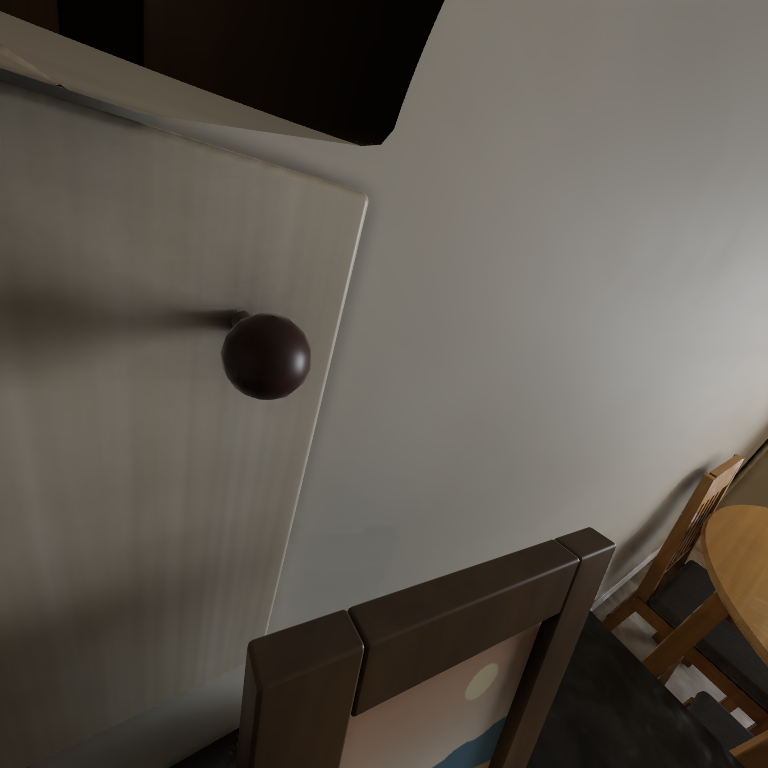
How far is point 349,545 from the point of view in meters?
0.27

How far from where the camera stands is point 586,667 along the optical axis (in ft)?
1.51

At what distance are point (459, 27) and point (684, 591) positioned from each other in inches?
67.50

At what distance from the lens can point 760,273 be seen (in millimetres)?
471

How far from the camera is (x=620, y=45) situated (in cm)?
17.2

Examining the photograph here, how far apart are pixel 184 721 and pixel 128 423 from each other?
0.28 metres

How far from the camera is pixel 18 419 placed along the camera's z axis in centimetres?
10.9

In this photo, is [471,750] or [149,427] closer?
[149,427]

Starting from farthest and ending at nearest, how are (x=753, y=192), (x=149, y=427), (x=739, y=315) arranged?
(x=739, y=315)
(x=753, y=192)
(x=149, y=427)

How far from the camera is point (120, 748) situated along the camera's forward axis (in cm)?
24.7

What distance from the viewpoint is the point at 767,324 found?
2.116 feet

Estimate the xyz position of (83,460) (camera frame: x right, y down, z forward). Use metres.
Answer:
(-0.101, 0.026, 0.126)

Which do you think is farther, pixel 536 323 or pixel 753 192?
pixel 753 192

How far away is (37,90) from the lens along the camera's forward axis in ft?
0.27

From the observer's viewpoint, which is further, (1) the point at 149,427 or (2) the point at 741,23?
(2) the point at 741,23

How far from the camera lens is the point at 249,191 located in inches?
4.38

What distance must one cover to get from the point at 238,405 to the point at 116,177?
3.19 inches

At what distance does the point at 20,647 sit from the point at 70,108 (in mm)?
196

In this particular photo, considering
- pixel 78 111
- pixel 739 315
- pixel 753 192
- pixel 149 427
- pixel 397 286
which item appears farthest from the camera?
pixel 739 315

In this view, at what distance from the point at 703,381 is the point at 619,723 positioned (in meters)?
0.50

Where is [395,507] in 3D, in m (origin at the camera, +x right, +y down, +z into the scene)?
(0.009, 0.092, 0.279)

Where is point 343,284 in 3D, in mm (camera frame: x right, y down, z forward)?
(-16, -39, 144)

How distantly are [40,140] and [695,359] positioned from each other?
66.4 centimetres
